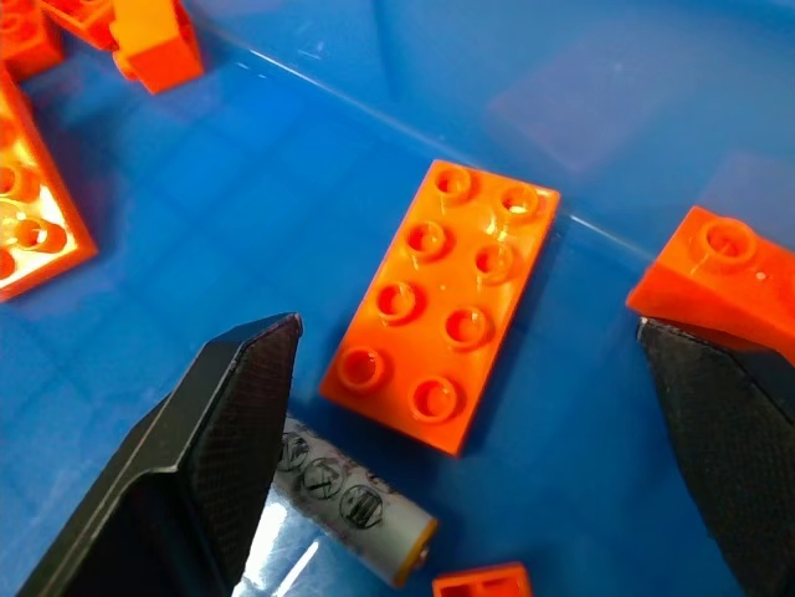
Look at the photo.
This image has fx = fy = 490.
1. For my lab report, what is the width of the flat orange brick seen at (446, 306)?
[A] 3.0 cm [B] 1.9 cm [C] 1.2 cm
A
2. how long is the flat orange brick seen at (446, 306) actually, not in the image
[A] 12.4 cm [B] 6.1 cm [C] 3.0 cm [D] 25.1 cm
B
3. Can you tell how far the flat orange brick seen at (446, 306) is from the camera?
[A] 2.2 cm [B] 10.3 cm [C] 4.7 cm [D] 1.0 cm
B
